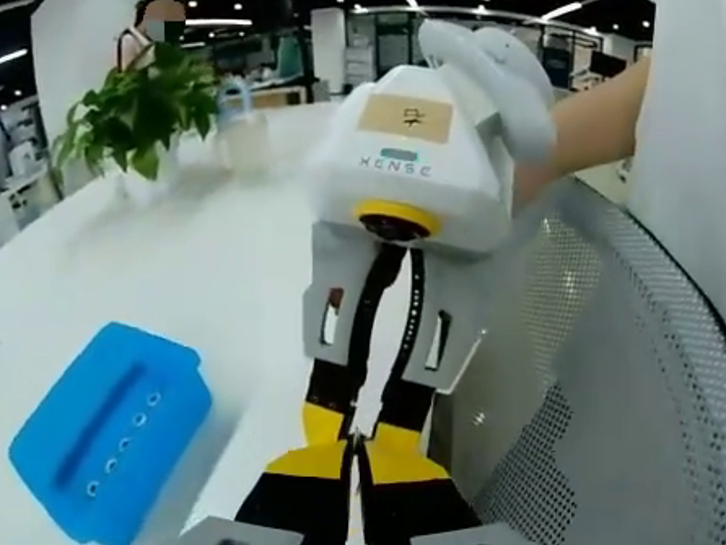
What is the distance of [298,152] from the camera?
80.0cm

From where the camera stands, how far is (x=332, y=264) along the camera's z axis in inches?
6.01

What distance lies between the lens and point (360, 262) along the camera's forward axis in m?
0.150

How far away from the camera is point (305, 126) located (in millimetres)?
1069

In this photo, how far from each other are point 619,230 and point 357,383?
192 mm

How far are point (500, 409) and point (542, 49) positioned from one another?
5.558 meters

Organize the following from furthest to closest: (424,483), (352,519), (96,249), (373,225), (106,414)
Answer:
(96,249) → (106,414) → (352,519) → (373,225) → (424,483)

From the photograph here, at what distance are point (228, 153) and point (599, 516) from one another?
77.7 cm

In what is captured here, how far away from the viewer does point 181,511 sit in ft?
0.546

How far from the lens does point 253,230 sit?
478mm

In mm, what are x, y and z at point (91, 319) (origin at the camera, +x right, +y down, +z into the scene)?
(-338, 58, 328)

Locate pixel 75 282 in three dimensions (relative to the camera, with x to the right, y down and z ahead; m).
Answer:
(-0.448, 0.014, 0.397)

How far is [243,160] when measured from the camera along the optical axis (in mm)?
610

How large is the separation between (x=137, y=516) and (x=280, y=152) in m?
0.819

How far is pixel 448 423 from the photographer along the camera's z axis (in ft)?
0.767

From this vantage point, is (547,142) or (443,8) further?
(443,8)

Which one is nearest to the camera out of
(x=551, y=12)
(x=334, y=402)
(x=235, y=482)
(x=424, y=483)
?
(x=424, y=483)

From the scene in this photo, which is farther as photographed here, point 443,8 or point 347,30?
point 347,30

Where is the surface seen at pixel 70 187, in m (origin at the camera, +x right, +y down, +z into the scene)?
(-2.568, -0.757, 2.137)

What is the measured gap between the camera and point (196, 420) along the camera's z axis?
8.67 inches

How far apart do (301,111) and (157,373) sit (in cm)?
135.2

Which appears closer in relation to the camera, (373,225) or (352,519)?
(373,225)

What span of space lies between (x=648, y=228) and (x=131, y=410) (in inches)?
16.22
